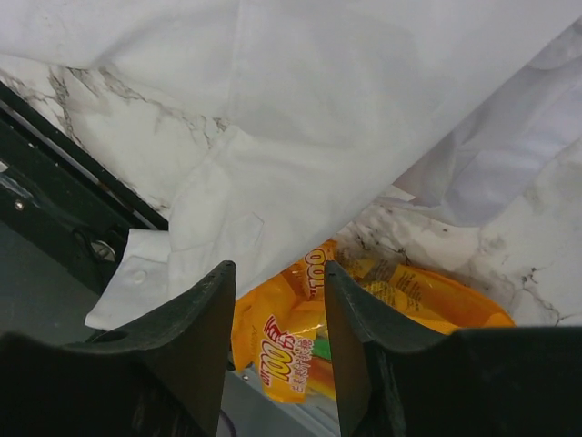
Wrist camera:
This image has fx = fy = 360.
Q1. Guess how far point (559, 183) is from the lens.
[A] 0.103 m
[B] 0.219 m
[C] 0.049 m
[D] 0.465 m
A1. B

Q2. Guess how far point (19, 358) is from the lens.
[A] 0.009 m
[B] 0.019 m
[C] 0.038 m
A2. C

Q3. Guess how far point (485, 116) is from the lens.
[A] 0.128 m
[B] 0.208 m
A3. B

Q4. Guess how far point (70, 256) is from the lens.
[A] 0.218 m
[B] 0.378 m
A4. B

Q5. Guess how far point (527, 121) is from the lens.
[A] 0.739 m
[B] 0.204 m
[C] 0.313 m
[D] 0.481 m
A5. B

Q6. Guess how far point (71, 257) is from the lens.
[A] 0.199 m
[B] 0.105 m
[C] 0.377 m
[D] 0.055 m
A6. C

